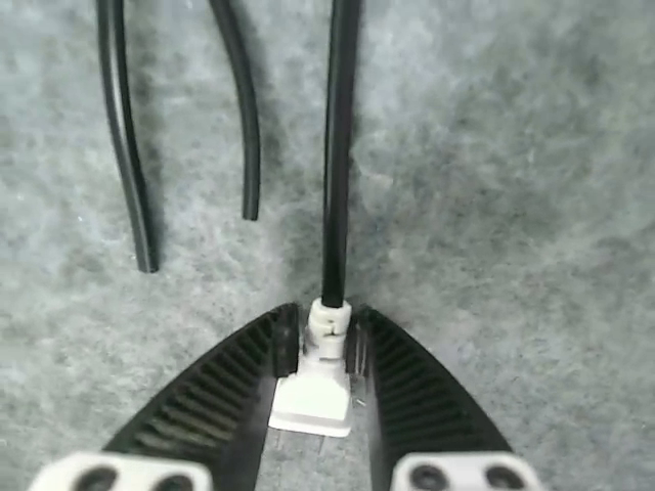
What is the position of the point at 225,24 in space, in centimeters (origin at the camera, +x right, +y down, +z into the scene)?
(-2.0, -4.4, 9.4)

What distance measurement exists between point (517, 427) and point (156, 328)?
111 millimetres

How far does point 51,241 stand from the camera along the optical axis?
12.2cm

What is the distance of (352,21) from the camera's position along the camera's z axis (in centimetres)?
9.3

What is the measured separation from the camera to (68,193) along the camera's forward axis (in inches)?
4.59

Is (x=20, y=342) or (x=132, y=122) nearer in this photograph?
(x=132, y=122)

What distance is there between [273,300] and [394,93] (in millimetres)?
61

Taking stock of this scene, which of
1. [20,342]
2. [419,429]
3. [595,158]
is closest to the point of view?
[419,429]

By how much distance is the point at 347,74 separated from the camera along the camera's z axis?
96mm

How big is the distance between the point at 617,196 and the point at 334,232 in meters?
0.07

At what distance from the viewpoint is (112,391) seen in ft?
0.46

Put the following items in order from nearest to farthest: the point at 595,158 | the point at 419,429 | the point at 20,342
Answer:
the point at 419,429
the point at 595,158
the point at 20,342

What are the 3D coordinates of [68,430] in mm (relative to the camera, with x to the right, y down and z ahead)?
(-80, 59, 146)

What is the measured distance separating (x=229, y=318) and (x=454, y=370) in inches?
2.57

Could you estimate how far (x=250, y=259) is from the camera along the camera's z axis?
0.12 meters

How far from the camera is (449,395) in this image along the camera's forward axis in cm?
9.4

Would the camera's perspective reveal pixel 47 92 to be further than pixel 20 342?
No

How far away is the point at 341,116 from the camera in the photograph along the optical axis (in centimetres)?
10.0

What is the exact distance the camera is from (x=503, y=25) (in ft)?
0.32

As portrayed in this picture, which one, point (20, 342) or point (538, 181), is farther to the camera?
point (20, 342)

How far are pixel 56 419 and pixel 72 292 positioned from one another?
0.155 feet

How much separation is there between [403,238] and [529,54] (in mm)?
48

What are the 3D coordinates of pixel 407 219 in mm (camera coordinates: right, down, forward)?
(21, -5, 114)
